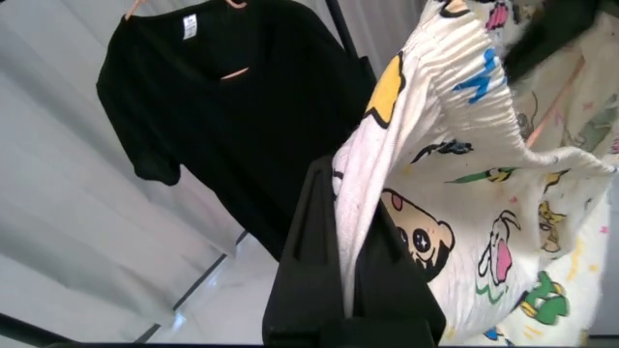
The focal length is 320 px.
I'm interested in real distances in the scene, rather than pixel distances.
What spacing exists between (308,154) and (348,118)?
0.101 meters

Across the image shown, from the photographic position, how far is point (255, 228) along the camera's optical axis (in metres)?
0.712

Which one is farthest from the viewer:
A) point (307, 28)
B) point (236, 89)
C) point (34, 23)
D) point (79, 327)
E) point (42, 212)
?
point (79, 327)

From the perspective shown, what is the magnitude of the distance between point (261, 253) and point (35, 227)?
2.789 feet

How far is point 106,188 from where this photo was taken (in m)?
1.150

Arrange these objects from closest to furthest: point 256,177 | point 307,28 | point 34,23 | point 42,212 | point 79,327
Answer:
1. point 307,28
2. point 256,177
3. point 34,23
4. point 42,212
5. point 79,327

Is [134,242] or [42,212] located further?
[134,242]

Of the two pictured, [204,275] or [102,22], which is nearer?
[102,22]

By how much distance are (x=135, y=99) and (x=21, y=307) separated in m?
1.134

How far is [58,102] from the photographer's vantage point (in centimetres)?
97.3

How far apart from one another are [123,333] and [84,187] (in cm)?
71.2

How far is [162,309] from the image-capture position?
4.503 feet

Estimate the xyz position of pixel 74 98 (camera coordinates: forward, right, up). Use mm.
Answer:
(996, -757, 254)

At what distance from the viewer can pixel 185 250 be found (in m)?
1.435

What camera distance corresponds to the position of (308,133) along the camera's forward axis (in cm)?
48.1

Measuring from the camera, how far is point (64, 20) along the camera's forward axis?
90.5cm

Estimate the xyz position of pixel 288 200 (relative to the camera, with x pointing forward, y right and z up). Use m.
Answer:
(0.603, -0.038, -0.047)

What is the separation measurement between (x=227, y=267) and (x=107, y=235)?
0.534 metres

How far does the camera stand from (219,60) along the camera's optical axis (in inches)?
16.20

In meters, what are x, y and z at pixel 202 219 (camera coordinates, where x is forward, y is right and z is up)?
(1.406, -0.477, -0.196)

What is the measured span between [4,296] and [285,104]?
126.1 centimetres

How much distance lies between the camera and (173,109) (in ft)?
1.562

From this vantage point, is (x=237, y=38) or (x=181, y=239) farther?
(x=181, y=239)
